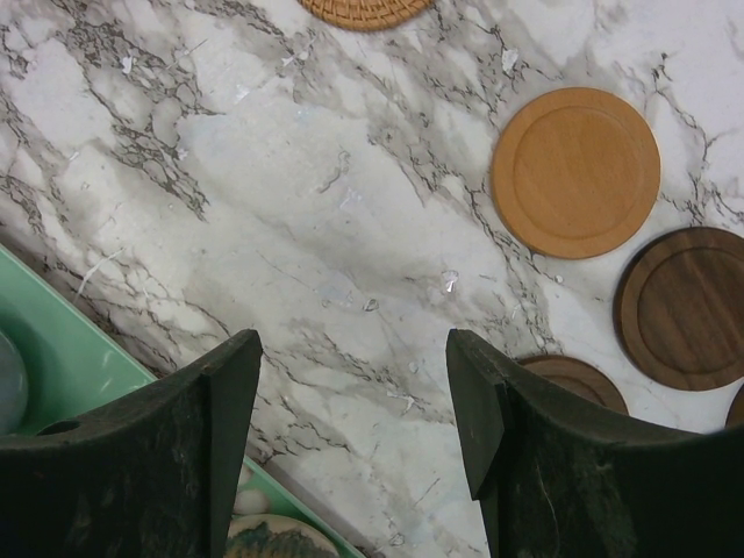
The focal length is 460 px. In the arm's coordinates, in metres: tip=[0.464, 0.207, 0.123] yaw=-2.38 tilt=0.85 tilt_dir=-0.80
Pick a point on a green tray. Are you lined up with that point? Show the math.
Green tray: pixel (78, 369)
Spot straight below the gripper: (359, 309)
Gap right in the image ~ -0.156 m
Gap up in the image ~ -0.033 m
Image right, in the arm's axes = (cos(yaw), sin(yaw)) = (cos(-2.38), sin(-2.38)) = (-0.724, -0.690)
Image up, in the arm's axes = (-sin(yaw), cos(yaw)) = (0.690, -0.724)
Move = gap right * image right + gap up * image up = -0.156 * (-0.724, -0.690) + (-0.033) * (0.690, -0.724) = (0.090, 0.132) m
New position = tip + move = (0.464, 0.207) + (0.090, 0.132) = (0.554, 0.339) m
Length of the move = sqrt(0.090**2 + 0.132**2) = 0.160 m
Lined up (within 0.02 m)? 0.160 >= 0.02, so no
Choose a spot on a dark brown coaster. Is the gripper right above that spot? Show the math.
Dark brown coaster: pixel (678, 299)
Spot straight below the gripper: (359, 309)
Gap right in the image ~ 0.174 m
Gap up in the image ~ 0.006 m
Image right, in the arm's axes = (cos(yaw), sin(yaw)) = (cos(-2.38), sin(-2.38)) = (-0.724, -0.690)
Image up, in the arm's axes = (-sin(yaw), cos(yaw)) = (0.690, -0.724)
Move = gap right * image right + gap up * image up = 0.174 * (-0.724, -0.690) + 0.006 * (0.690, -0.724) = (-0.122, -0.124) m
New position = tip + move = (0.464, 0.207) + (-0.122, -0.124) = (0.342, 0.083) m
Length of the move = sqrt((-0.122)**2 + (-0.124)**2) = 0.174 m
Lined up (within 0.02 m)? 0.174 >= 0.02, so no
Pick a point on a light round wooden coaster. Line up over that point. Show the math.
Light round wooden coaster: pixel (577, 162)
Spot straight below the gripper: (359, 309)
Gap right in the image ~ 0.116 m
Gap up in the image ~ 0.078 m
Image right, in the arm's axes = (cos(yaw), sin(yaw)) = (cos(-2.38), sin(-2.38)) = (-0.724, -0.690)
Image up, in the arm's axes = (-sin(yaw), cos(yaw)) = (0.690, -0.724)
Move = gap right * image right + gap up * image up = 0.116 * (-0.724, -0.690) + 0.078 * (0.690, -0.724) = (-0.030, -0.137) m
New position = tip + move = (0.464, 0.207) + (-0.030, -0.137) = (0.434, 0.070) m
Length of the move = sqrt((-0.030)**2 + (-0.137)**2) = 0.140 m
Lined up before the move (within 0.02 m)? 0.140 >= 0.02, so no
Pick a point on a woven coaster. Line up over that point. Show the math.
Woven coaster: pixel (352, 18)
Spot straight below the gripper: (359, 309)
Gap right in the image ~ -0.003 m
Gap up in the image ~ 0.153 m
Image right, in the arm's axes = (cos(yaw), sin(yaw)) = (cos(-2.38), sin(-2.38)) = (-0.724, -0.690)
Image up, in the arm's axes = (-sin(yaw), cos(yaw)) = (0.690, -0.724)
Move = gap right * image right + gap up * image up = -0.003 * (-0.724, -0.690) + 0.153 * (0.690, -0.724) = (0.108, -0.109) m
New position = tip + move = (0.464, 0.207) + (0.108, -0.109) = (0.572, 0.098) m
Length of the move = sqrt(0.108**2 + (-0.109)**2) = 0.153 m
Lined up before the move (within 0.02 m)? 0.153 >= 0.02, so no
